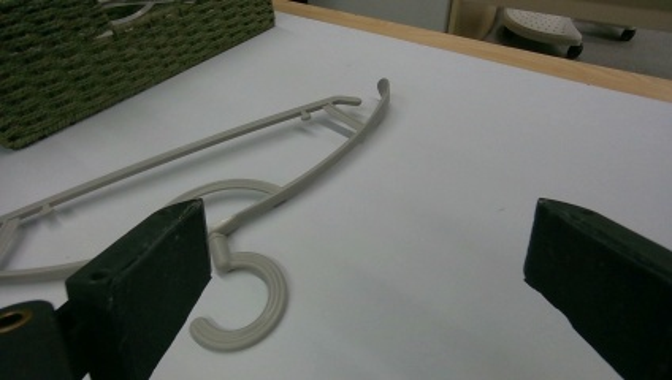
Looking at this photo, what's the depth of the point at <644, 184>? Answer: It's 26.1 centimeters away.
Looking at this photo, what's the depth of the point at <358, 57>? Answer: It's 43.8 centimeters away.
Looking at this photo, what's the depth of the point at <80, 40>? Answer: It's 34.7 centimeters away.
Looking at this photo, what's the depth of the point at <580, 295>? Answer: It's 7.6 centimeters away.
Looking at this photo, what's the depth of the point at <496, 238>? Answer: It's 23.7 centimeters away.
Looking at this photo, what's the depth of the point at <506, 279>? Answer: It's 21.6 centimeters away.
